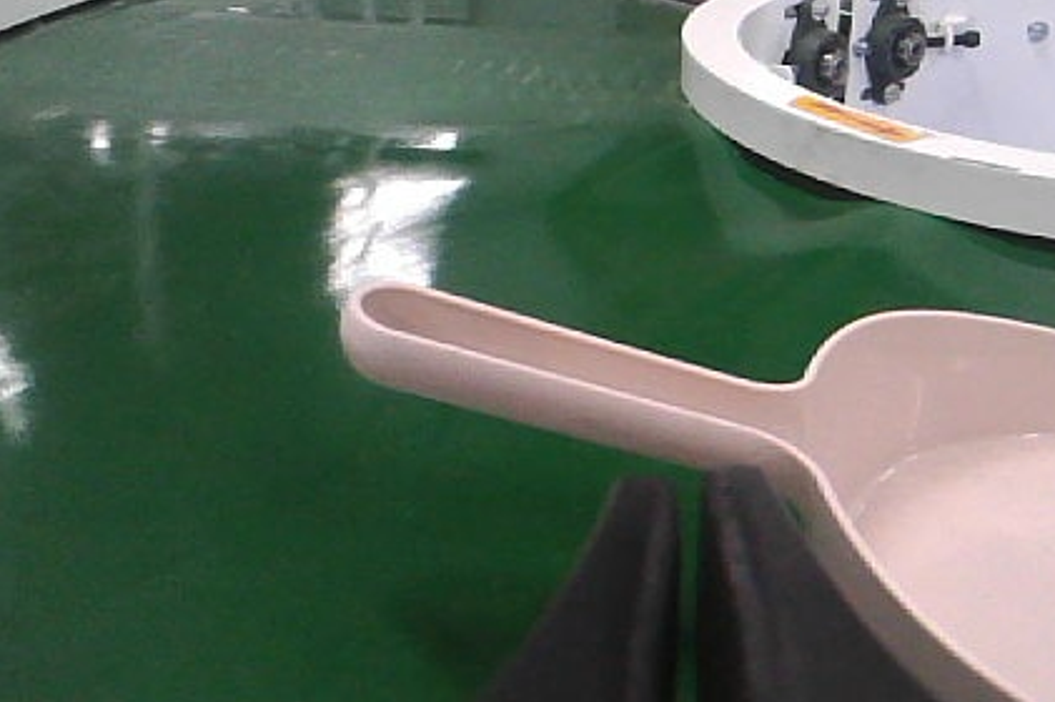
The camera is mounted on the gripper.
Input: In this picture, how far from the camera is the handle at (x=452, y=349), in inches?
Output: 12.3 in
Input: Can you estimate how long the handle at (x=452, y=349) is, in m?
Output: 0.118 m
